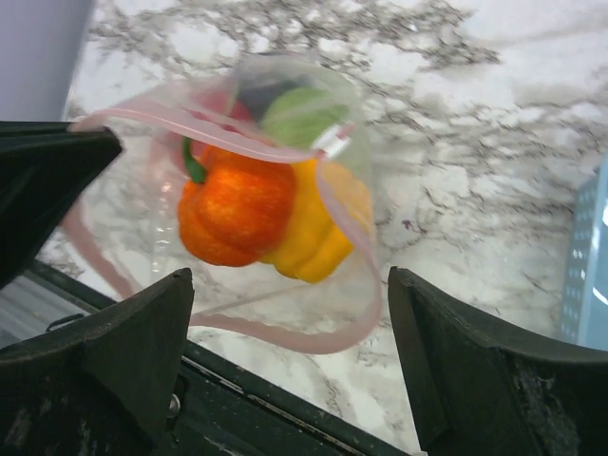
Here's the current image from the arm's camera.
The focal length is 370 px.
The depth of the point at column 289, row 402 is 399 millimeters.
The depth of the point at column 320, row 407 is 386 millimeters.
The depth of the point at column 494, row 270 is 334 millimeters.
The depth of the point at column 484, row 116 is 342 millimeters.
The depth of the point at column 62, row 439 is 69 millimeters.
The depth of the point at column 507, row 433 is 64 millimeters.
